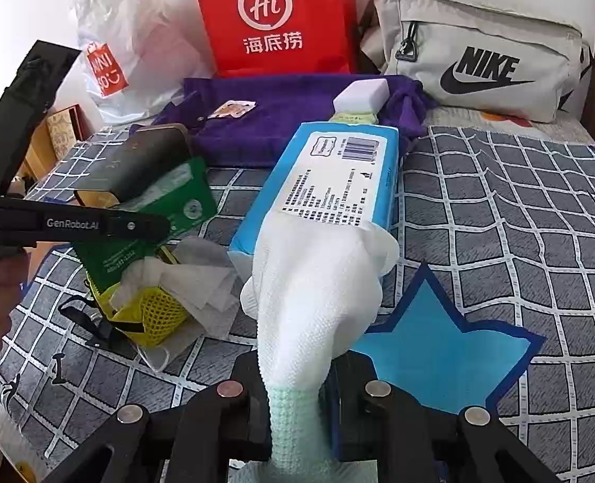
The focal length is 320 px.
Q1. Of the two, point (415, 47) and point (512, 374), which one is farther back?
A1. point (415, 47)

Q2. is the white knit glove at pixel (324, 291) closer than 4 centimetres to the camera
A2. no

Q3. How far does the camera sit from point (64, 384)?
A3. 18.9 centimetres

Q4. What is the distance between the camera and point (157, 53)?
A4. 42.2 centimetres

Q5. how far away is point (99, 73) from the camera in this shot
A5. 42.8 centimetres

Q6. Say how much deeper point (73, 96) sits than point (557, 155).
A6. 40.9 centimetres

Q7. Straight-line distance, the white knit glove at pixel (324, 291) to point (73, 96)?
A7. 101.2 centimetres

